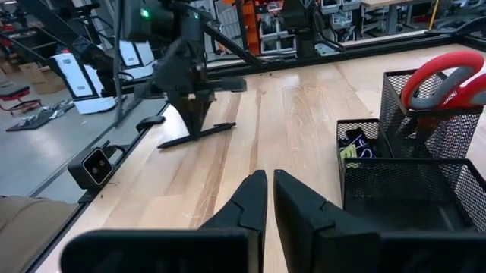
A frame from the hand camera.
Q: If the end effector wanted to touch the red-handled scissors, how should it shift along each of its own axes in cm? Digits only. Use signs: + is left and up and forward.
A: -12.9, 4.8, 6.5
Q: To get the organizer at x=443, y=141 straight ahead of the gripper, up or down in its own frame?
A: down
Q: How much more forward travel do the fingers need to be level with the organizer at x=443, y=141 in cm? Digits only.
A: 10.4
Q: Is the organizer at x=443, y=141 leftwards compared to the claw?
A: No
